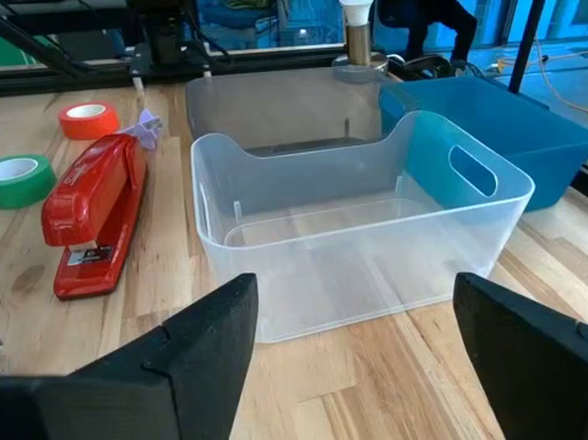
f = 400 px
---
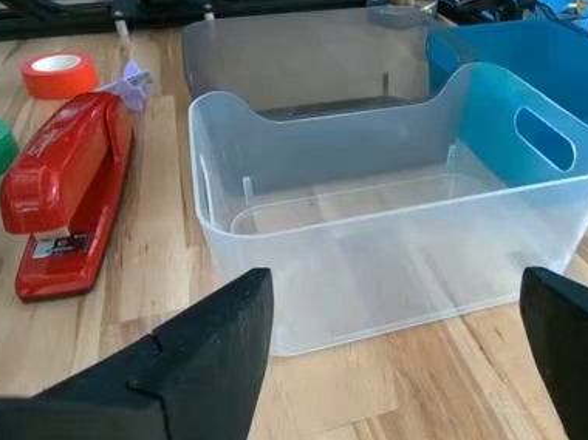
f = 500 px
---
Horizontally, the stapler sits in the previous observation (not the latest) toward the left.
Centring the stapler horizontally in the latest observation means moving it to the right.
